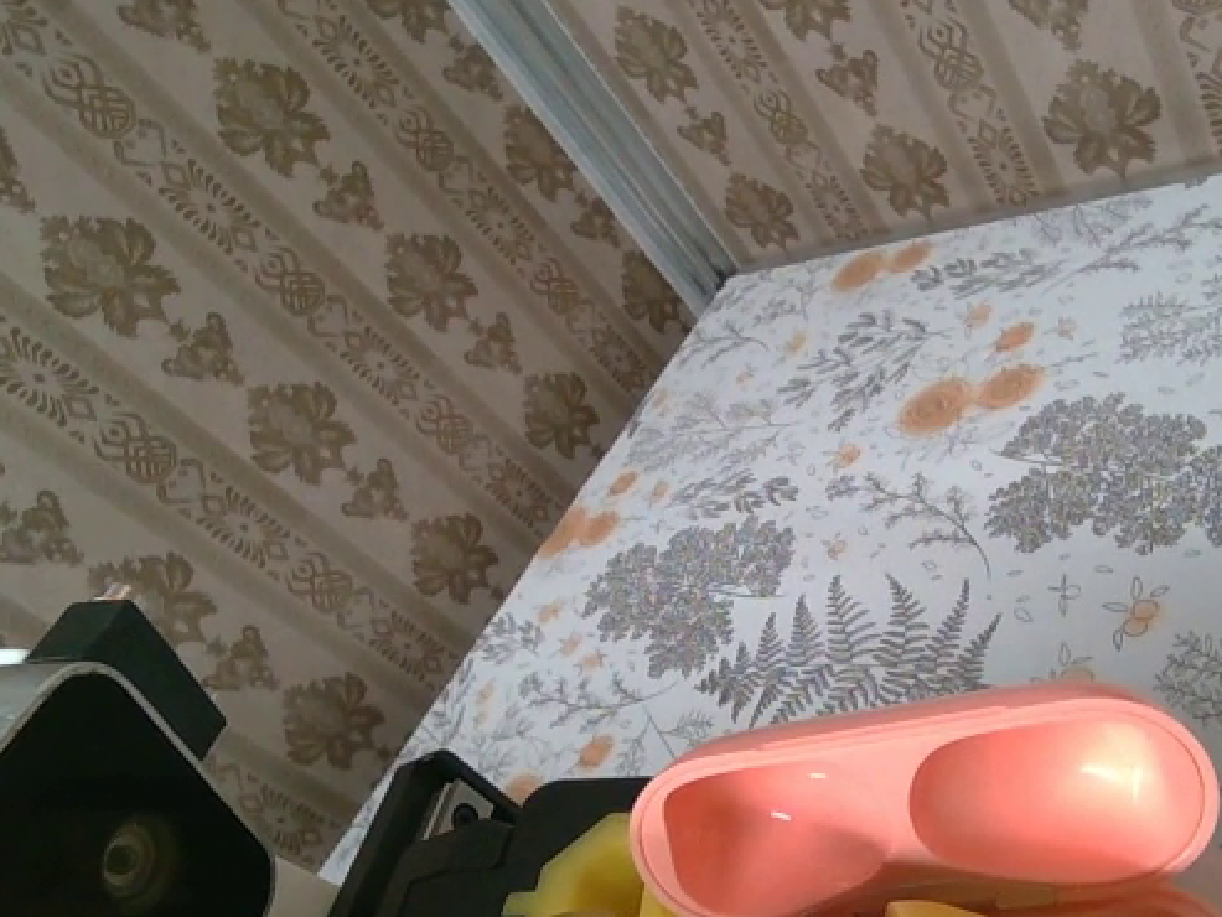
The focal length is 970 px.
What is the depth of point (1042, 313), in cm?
50.5
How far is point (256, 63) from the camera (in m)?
0.593
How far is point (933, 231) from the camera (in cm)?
68.3
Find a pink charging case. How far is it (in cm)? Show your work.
Location: (1047, 794)
Edge pixels: (630, 834), (1215, 779)
Size in the image = √((1215 − 630)² + (834 − 779)²) = 588 px
True size ≈ 5.9 cm
Distance from the camera = focal length × true size ÷ size in the image = 970 × 5.9 ÷ 588 = 9.7 cm
